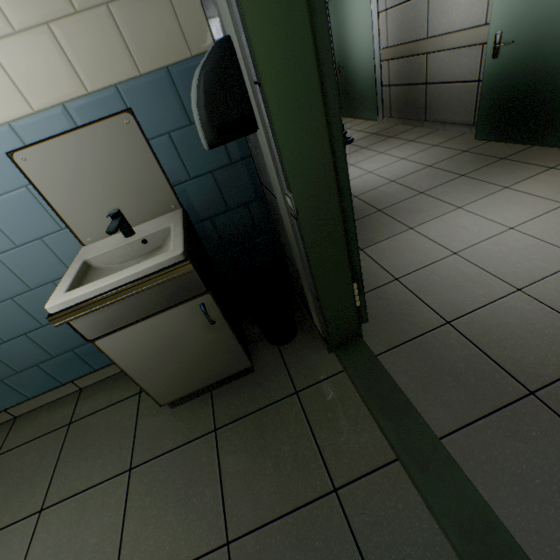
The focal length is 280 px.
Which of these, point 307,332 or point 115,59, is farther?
point 307,332

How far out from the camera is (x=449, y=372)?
1463 mm

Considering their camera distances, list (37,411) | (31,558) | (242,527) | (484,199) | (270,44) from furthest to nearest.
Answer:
(484,199), (37,411), (31,558), (242,527), (270,44)

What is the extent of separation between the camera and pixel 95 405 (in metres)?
1.96

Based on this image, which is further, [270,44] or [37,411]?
[37,411]

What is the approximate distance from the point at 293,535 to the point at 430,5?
18.3 ft

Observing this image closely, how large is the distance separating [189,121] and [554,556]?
2267mm

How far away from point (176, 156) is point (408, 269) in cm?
176

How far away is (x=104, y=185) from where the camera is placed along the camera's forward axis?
4.84ft

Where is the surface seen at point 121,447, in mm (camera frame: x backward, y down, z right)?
(-1659, 993, -941)

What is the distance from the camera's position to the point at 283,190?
1.17 meters

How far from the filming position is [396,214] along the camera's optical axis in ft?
9.09

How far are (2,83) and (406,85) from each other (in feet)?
17.1

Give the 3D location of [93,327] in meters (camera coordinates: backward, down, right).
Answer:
(-1.26, 0.21, -0.84)

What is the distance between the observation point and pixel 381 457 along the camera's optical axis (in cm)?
126

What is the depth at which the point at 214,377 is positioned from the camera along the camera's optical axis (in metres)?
1.67

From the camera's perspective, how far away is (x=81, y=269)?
1363 millimetres

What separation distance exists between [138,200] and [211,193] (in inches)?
15.8

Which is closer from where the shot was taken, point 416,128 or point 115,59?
point 115,59

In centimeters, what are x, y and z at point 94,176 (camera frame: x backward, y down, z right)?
(-144, -53, -96)

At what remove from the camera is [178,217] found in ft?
4.97

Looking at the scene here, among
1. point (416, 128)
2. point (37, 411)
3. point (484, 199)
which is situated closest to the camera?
point (37, 411)

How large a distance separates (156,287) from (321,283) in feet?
2.56
